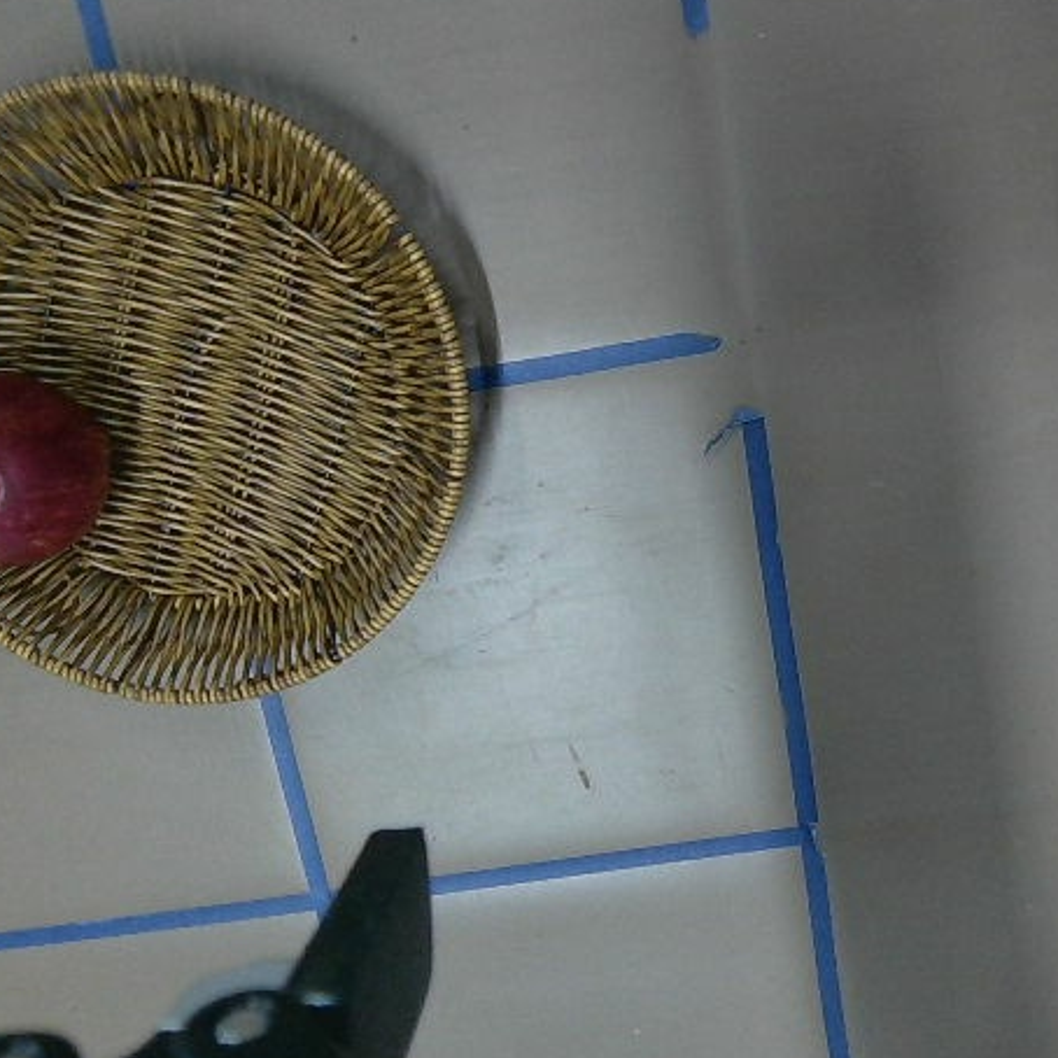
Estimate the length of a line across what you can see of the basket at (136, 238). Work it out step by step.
True size ≈ 25.4 cm
Edges: (182, 80), (182, 702)
Size in the image = 702 - 80 = 622 px
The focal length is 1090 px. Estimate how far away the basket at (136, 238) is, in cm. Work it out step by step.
Distance from the camera = focal length × true size / size in the image = 1090 × 25.4 / 622 = 44.5 cm
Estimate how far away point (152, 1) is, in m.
0.43
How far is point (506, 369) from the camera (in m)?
0.47
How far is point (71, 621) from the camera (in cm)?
47.6
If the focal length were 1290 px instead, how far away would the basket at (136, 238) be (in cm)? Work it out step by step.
Distance from the camera = focal length × true size / size in the image = 1290 × 25.4 / 622 = 52.7 cm
